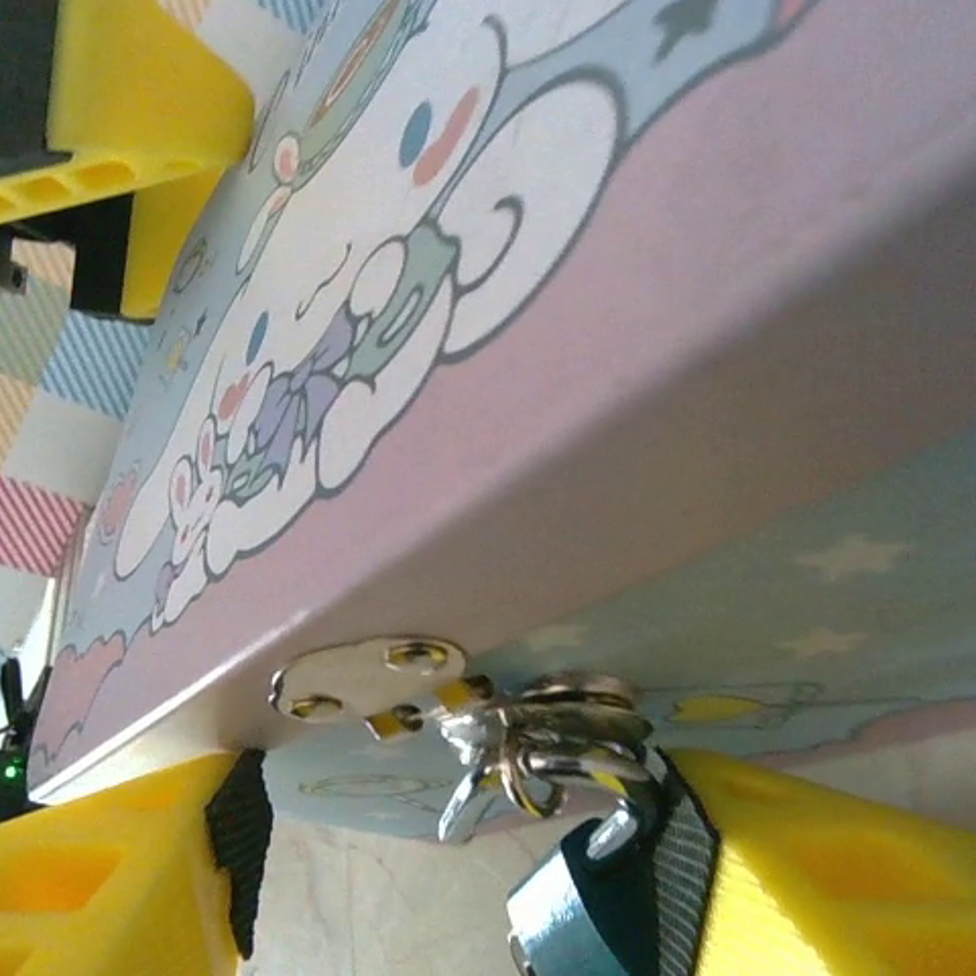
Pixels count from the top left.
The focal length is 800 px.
After turning the image 90 degrees counterclockwise, is the padlock at (566, 926) above or below the silvery hasp at (375, 682)?

Above

If a spotlight sweeping sideways lit the silvery hasp at (375, 682) first and then the padlock at (566, 926), which way was it moving, left or right?

Right

